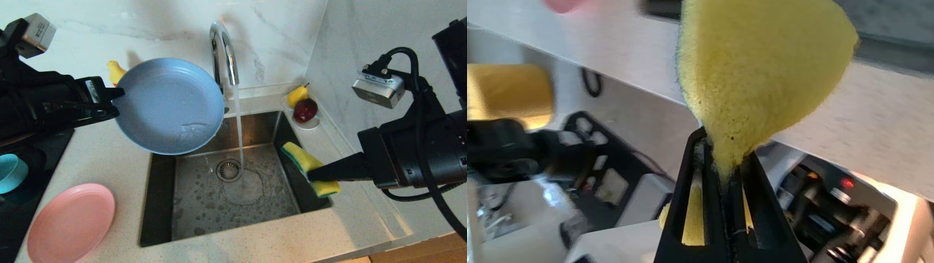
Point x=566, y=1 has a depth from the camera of 572 millimetres.
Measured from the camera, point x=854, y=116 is 340 millimetres away.
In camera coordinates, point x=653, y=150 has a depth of 1805 millimetres.
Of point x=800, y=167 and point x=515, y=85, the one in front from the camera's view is point x=800, y=167.
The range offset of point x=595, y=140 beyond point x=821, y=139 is 267 millimetres.
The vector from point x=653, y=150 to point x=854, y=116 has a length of 1520 millimetres.
